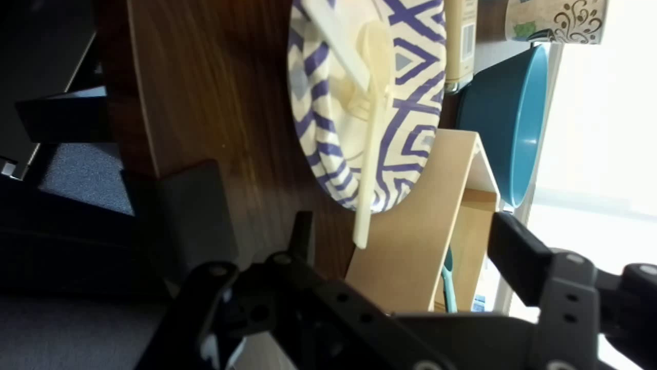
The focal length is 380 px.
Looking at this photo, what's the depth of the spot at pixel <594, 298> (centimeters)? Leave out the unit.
9.2
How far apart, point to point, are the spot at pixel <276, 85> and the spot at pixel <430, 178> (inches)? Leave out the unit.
5.0
